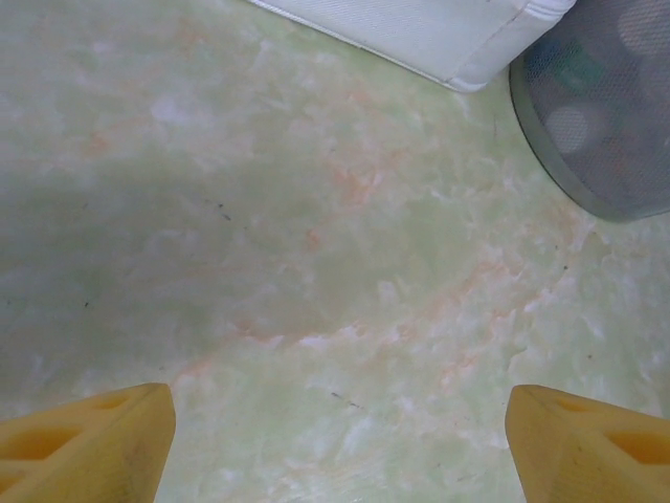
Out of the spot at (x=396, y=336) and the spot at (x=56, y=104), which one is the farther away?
the spot at (x=396, y=336)
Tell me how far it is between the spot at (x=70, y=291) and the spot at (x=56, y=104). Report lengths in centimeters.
around 9.5 cm
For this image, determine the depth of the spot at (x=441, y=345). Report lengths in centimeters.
around 26.0 cm
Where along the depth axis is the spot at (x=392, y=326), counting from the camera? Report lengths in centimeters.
around 24.8 cm
